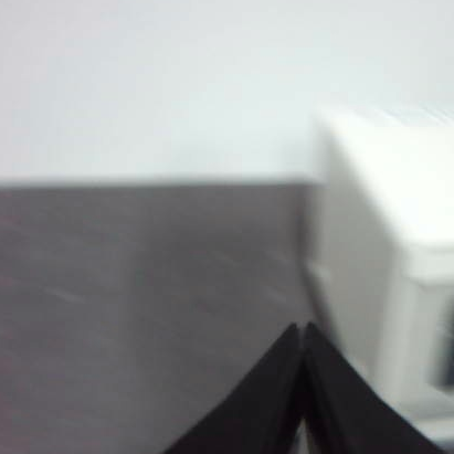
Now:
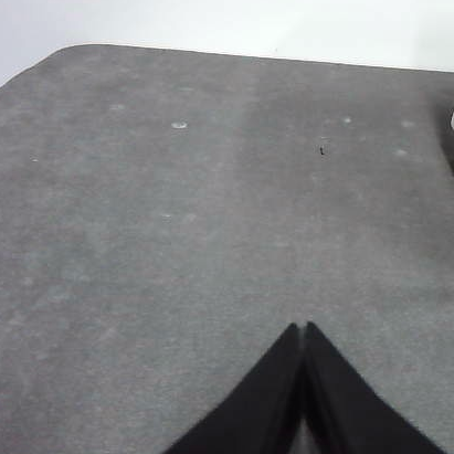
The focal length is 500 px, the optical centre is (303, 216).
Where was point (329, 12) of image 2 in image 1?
[203, 144]
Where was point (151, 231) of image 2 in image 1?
[46, 439]
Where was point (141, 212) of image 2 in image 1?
[35, 417]
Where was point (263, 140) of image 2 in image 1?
[148, 300]
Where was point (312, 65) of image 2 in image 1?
[193, 190]
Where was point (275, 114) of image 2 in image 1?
[159, 262]
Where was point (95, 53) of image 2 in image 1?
out of view
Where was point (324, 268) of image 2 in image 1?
out of view
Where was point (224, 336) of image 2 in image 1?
out of view
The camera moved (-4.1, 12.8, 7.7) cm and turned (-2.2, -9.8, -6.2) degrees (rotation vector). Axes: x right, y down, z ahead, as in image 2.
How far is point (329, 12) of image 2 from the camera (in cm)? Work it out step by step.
Same point in image 1: (203, 144)
Lens distortion: small
Corrected for the turn = (203, 144) rotated by (2.2, 9.8, 6.2) degrees = (299, 120)
Shift in y = 120 − 12 = 108 px
Pixels from centre = 120 − 216 = -96 px
Depth = (focal length × move down − pixels from centre × move ahead) ÷ shift = (500 × 12.8 − (-96) × 7.7) ÷ 108 = (6400 − (-739.2)) ÷ 108 = 7139.2 ÷ 108 = 66.1 cm
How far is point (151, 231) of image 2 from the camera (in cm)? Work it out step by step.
Same point in image 1: (46, 439)
Lens distortion: small
Corrected for the turn = (46, 439) rotated by (2.2, 9.8, 6.2) degrees = (130, 380)
Shift in y = 380 − 231 = 149 px
Pixels from centre = 380 − 216 = 164 px
Depth = (focal length × move down − pixels from centre × move ahead) ÷ shift = (500 × 12.8 − 164 × 7.7) ÷ 149 = (6400 − 1262.8) ÷ 149 = 5137.2 ÷ 149 = 34.5 cm
